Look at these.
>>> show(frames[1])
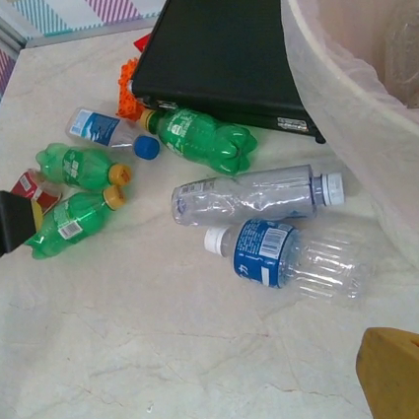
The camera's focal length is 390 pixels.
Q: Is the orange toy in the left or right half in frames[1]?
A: Left
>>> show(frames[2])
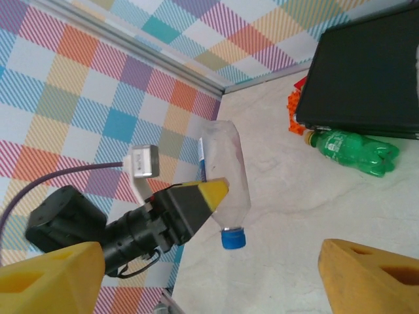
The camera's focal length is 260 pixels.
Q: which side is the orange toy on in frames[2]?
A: Right
